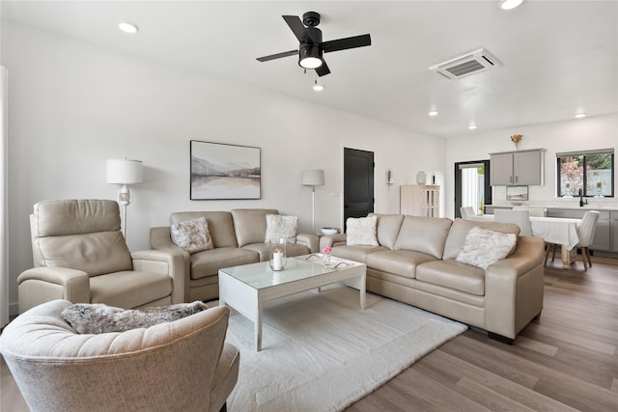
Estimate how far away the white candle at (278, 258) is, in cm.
269.9
